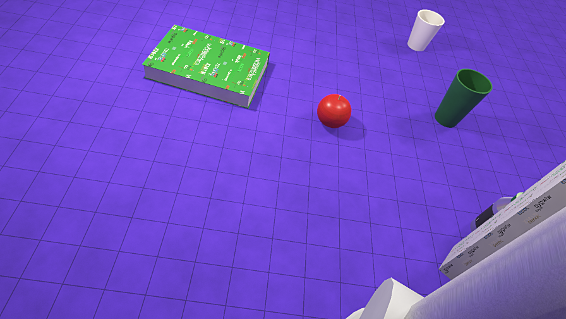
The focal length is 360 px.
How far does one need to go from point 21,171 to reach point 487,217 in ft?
2.419

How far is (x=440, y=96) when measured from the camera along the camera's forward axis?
0.833m

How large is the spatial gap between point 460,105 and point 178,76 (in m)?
0.556

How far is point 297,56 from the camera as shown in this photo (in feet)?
2.750

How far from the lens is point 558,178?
0.384m

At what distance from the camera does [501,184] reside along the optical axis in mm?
698

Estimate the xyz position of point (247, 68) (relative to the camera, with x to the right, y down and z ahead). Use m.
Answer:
(-0.072, -0.184, 0.730)

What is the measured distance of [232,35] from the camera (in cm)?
84.4

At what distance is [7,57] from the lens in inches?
27.12

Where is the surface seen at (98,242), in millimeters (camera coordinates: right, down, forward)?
(-259, 116, 507)

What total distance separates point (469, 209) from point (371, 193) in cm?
18.4

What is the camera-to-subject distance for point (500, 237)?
45.5 cm

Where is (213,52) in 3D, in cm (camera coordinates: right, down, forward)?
(-14.4, -21.9, 74.3)

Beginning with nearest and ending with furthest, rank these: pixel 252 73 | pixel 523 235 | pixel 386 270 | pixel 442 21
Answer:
pixel 523 235, pixel 386 270, pixel 252 73, pixel 442 21

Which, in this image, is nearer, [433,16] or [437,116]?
[437,116]

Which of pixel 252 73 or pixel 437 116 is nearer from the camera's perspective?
pixel 252 73

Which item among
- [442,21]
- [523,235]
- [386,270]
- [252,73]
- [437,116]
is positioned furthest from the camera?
[442,21]

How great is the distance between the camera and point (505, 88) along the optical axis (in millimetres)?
896

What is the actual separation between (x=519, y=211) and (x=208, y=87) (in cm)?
53.9

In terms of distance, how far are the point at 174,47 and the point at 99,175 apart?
0.310 metres

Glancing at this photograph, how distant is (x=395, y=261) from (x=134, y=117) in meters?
0.511

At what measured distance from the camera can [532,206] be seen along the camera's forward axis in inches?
15.91

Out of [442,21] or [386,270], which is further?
[442,21]
